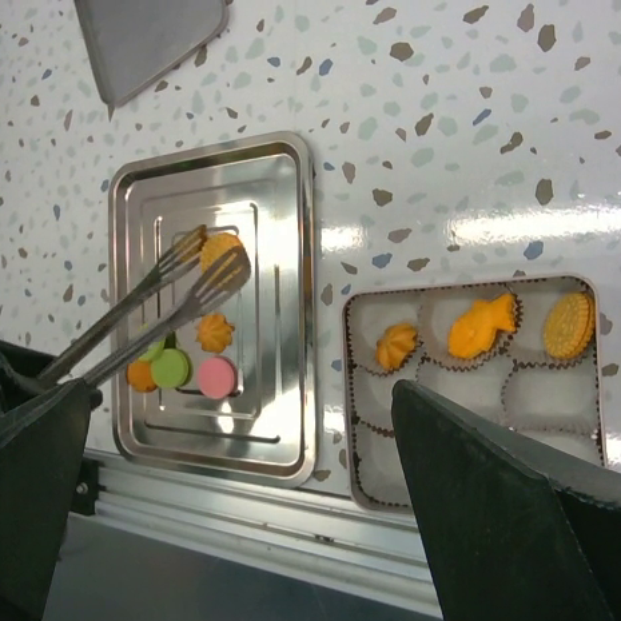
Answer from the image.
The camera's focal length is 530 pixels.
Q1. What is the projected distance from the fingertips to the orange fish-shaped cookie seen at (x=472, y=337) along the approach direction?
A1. 17.3 cm.

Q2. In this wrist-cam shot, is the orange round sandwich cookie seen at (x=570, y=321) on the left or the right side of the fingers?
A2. Right.

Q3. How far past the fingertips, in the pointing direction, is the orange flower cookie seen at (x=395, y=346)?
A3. 18.3 cm.

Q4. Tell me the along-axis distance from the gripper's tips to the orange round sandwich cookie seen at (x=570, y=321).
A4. 15.6 cm.

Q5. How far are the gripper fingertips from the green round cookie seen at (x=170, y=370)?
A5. 43.5 cm.

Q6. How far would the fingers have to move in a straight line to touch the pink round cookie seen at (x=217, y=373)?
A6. 40.5 cm.

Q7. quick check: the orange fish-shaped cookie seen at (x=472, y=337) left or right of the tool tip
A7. Right.

